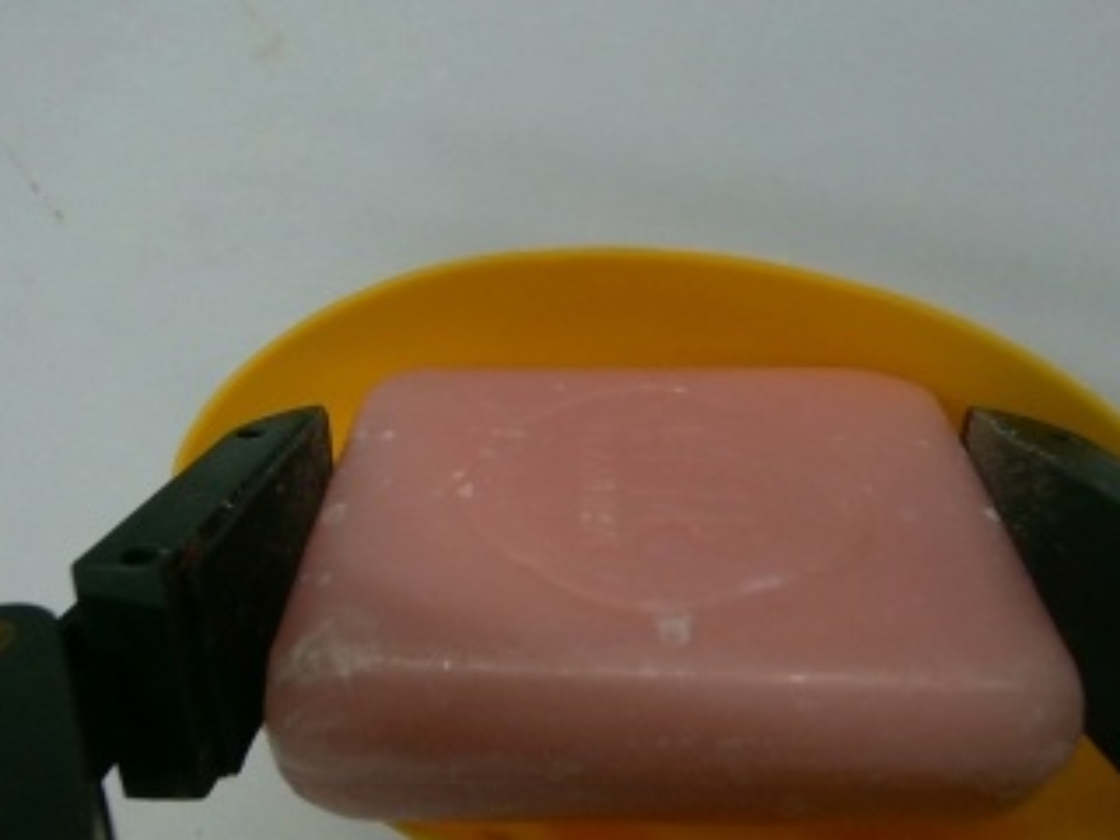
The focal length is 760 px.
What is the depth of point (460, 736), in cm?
6.5
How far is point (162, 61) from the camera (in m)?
0.209
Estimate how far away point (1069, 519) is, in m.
0.075
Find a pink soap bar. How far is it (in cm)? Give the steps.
Pixel: (666, 603)
Edges: (295, 593), (1034, 593)
Span in the image = 1034 - 295 = 739 px
Physical span ~ 7.1 cm
Distance from the camera = focal length * physical span / span in the image = 760 * 7.1 / 739 = 7.3 cm
